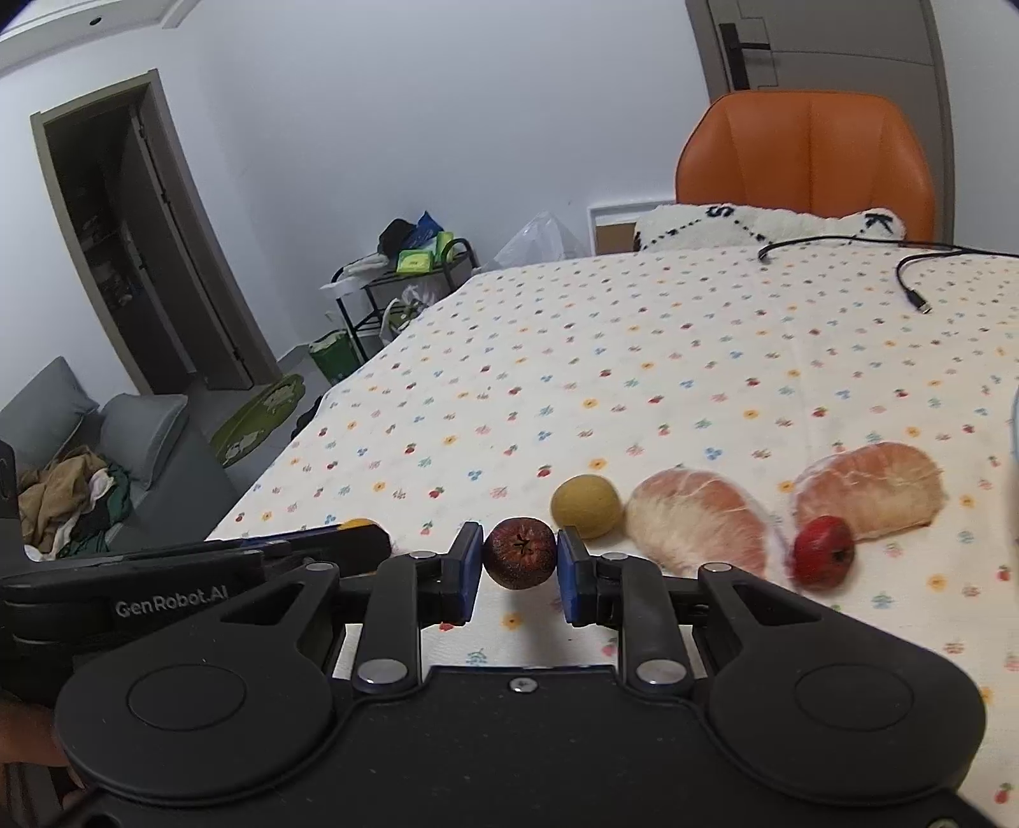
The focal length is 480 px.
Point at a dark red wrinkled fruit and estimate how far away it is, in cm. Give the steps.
Position in the image: (520, 553)
Edge pixels: (520, 517), (520, 590)
Apparent size = 590 - 517 = 73 px
Actual size ≈ 2.1 cm
Distance = focal length × actual size / apparent size = 480 × 2.1 / 73 = 13.8 cm
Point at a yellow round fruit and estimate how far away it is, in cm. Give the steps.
Position in the image: (586, 507)
Edge pixels: (572, 478), (599, 537)
Apparent size = √((599 - 572)² + (537 - 478)²) = 65 px
Actual size ≈ 2.6 cm
Distance = focal length × actual size / apparent size = 480 × 2.6 / 65 = 19.2 cm
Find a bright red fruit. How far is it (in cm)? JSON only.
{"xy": [823, 551], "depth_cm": 13.2}
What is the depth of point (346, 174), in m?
1.798
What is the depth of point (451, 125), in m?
1.541
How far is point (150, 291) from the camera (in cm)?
247.6
